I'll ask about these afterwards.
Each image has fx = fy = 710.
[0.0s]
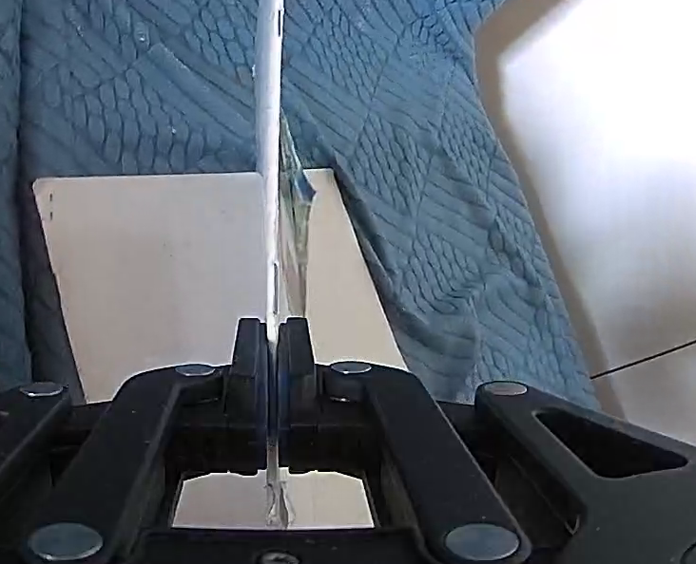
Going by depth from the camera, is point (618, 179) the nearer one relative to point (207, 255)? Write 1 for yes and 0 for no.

0

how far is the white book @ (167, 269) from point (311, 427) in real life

I'd say 20.8 cm.

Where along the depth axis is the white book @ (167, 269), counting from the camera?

That's 30.0 cm.

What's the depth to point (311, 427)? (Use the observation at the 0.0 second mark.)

10.6 cm.

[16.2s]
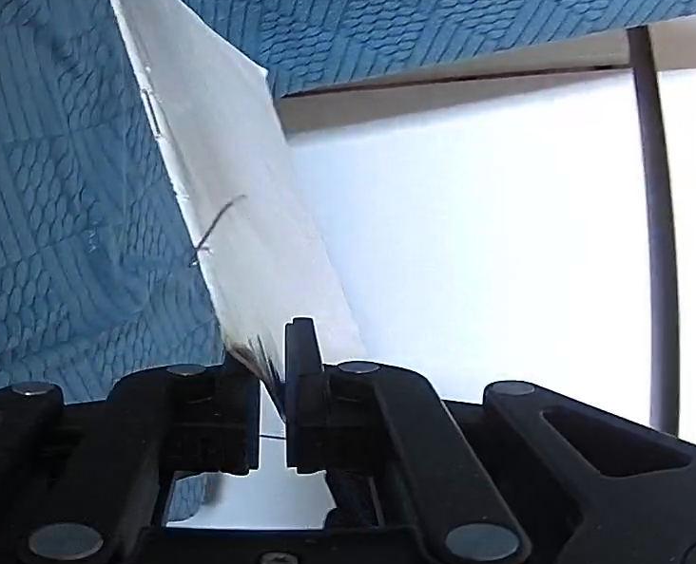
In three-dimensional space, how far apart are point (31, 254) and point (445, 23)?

Best guess: 36.7 cm.

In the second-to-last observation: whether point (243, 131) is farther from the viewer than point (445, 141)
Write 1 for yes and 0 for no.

0

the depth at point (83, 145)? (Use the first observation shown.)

It's about 29.9 cm away.

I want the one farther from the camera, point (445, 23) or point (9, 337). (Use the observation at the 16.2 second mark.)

Point (445, 23) is the farther one.

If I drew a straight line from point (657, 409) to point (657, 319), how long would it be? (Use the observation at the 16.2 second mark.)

Roughly 7.6 cm in a straight line.

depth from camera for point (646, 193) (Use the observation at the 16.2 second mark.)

About 60.4 cm from the camera.

